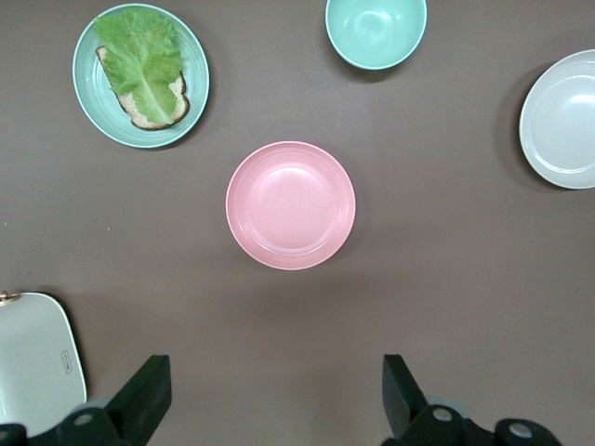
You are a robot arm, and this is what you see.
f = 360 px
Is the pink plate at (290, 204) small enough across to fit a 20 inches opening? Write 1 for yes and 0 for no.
1

